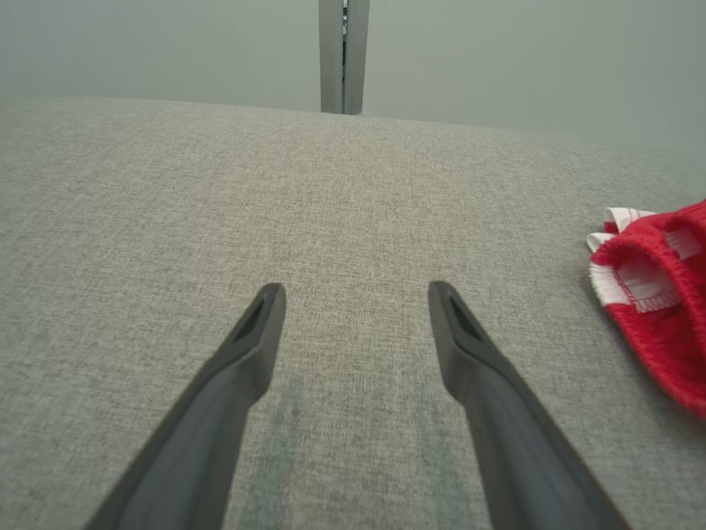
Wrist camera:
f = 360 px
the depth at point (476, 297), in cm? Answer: I'd say 15.8 centimetres.
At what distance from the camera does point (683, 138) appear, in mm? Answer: Estimated at 594 millimetres.
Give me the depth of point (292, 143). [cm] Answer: Point (292, 143) sits about 24.5 centimetres away.
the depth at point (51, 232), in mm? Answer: The depth is 166 millimetres.
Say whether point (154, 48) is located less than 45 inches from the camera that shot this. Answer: Yes.
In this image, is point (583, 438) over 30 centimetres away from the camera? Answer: No.
